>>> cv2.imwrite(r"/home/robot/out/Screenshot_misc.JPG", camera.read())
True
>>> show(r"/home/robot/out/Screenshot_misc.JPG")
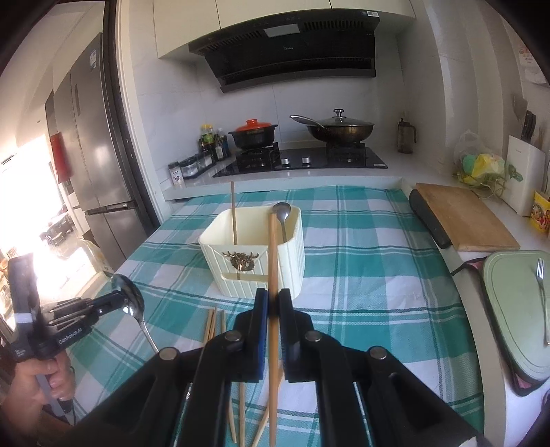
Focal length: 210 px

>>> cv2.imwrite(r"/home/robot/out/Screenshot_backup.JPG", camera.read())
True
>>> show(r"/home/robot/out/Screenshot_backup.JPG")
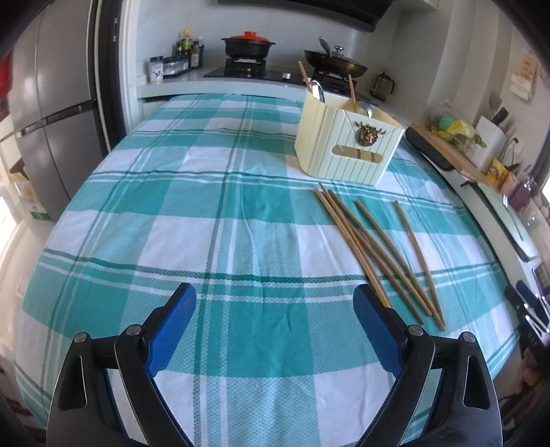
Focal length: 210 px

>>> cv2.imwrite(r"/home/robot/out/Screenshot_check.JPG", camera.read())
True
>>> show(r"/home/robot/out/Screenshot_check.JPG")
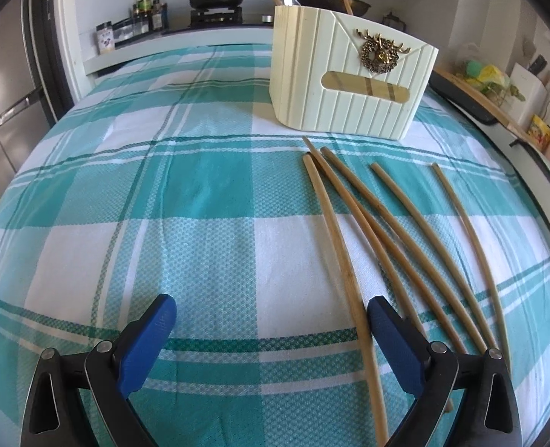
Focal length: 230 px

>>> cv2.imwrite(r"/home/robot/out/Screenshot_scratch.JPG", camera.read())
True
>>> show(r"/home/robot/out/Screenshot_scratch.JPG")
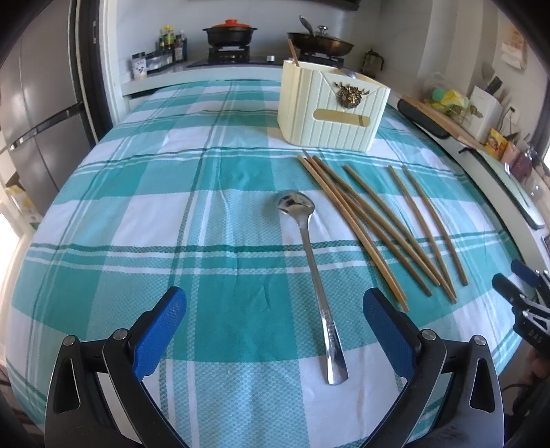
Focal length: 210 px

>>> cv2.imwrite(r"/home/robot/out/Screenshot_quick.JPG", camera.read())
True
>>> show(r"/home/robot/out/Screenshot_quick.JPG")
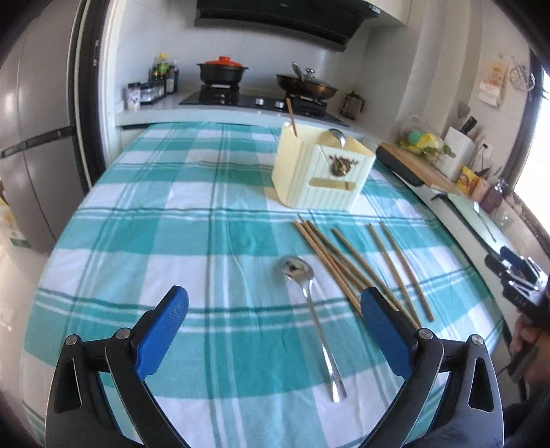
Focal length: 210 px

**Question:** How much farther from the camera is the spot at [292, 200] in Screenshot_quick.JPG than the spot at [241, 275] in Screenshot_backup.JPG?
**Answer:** 16.6 cm

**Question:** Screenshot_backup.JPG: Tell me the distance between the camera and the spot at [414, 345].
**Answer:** about 5.9 cm

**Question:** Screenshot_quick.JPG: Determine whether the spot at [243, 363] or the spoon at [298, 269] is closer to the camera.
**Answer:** the spot at [243, 363]

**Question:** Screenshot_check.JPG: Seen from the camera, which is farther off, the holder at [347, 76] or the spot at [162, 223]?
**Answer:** the holder at [347, 76]

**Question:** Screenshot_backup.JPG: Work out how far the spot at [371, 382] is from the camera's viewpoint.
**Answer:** about 14.1 cm

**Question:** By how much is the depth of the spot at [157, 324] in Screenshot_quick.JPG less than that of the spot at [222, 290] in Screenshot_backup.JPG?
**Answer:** 11.6 cm

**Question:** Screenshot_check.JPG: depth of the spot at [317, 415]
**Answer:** about 8.0 cm

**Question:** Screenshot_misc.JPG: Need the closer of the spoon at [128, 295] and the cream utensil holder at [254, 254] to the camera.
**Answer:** the spoon

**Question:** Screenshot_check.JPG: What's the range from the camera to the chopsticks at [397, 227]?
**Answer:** about 14.8 cm

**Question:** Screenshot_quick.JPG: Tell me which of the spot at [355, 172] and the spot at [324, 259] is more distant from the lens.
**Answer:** the spot at [355, 172]

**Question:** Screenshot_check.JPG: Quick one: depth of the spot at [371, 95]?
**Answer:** about 18.7 cm

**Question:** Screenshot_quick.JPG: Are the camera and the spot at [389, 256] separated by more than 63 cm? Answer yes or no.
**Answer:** no

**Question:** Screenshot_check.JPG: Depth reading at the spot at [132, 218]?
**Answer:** about 14.0 cm

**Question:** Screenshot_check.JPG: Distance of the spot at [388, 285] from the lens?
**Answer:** about 12.4 cm

